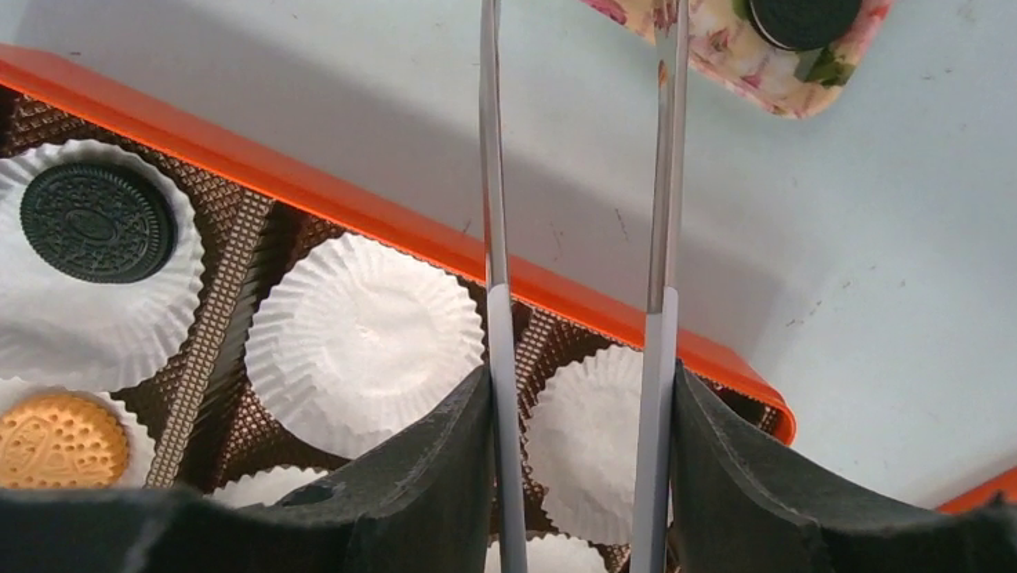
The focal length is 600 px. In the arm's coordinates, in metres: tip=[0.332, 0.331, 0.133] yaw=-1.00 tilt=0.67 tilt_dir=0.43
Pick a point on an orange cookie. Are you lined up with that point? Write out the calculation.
Orange cookie: at (62, 436)
Spot straight below the gripper: (566, 322)
Offset right in the picture ≈ -0.199 m
Offset up in the picture ≈ -0.053 m
Picture right, in the arm's axes = (cos(yaw), sin(yaw)) = (cos(-1.00), sin(-1.00)) = (0.540, -0.841)
Picture up, in the arm's axes = (-sin(yaw), cos(yaw)) = (0.841, 0.540)
Move = offset right · picture right + offset up · picture up = -0.199 · (0.540, -0.841) + (-0.053) · (0.841, 0.540) = (-0.152, 0.139) m
Target = tip + move = (0.332, 0.331) + (-0.152, 0.139) = (0.180, 0.470) m
Length of the move = √((-0.152)² + 0.139²) = 0.206 m
Lined up (within 0.02 m)? 0.206 ≥ 0.02, so no
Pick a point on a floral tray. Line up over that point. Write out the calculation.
Floral tray: at (790, 80)
Spot straight below the gripper: (566, 322)
Offset right in the picture ≈ 0.099 m
Offset up in the picture ≈ 0.089 m
Picture right, in the arm's axes = (cos(yaw), sin(yaw)) = (cos(-1.00), sin(-1.00)) = (0.540, -0.841)
Picture up, in the arm's axes = (-sin(yaw), cos(yaw)) = (0.841, 0.540)
Move = offset right · picture right + offset up · picture up = 0.099 · (0.540, -0.841) + 0.089 · (0.841, 0.540) = (0.128, -0.035) m
Target = tip + move = (0.332, 0.331) + (0.128, -0.035) = (0.460, 0.296) m
Length of the move = √(0.128² + (-0.035)²) = 0.133 m
Lined up already (within 0.02 m)? 0.133 ≥ 0.02, so no
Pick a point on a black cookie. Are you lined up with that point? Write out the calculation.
Black cookie: at (95, 211)
Spot straight below the gripper: (566, 322)
Offset right in the picture ≈ -0.169 m
Offset up in the picture ≈ 0.036 m
Picture right, in the arm's axes = (cos(yaw), sin(yaw)) = (cos(-1.00), sin(-1.00)) = (0.540, -0.841)
Picture up, in the arm's axes = (-sin(yaw), cos(yaw)) = (0.841, 0.540)
Move = offset right · picture right + offset up · picture up = -0.169 · (0.540, -0.841) + 0.036 · (0.841, 0.540) = (-0.061, 0.162) m
Target = tip + move = (0.332, 0.331) + (-0.061, 0.162) = (0.271, 0.493) m
Length of the move = √((-0.061)² + 0.162²) = 0.173 m
Lined up (within 0.02 m)? 0.173 ≥ 0.02, so no
